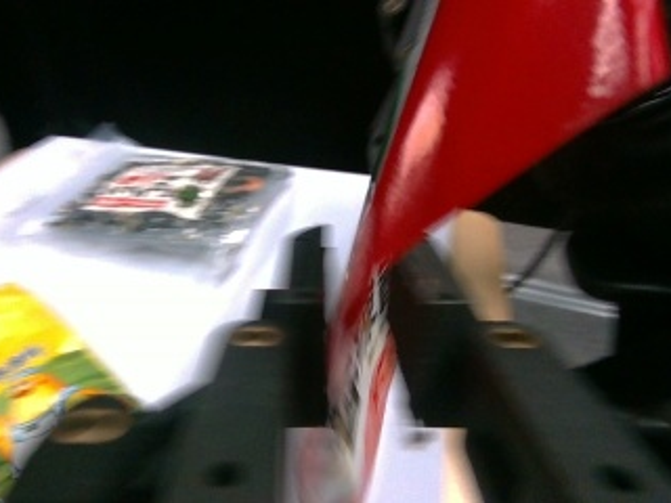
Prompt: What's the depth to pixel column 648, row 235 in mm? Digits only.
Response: 355

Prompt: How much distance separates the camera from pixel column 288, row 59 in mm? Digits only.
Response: 753

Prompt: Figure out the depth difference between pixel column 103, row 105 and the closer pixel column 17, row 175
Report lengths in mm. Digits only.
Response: 549

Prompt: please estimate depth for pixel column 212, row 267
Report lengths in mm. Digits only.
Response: 383

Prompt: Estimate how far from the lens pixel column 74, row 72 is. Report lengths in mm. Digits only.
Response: 1028

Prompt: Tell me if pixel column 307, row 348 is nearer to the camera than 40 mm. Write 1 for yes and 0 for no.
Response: 0

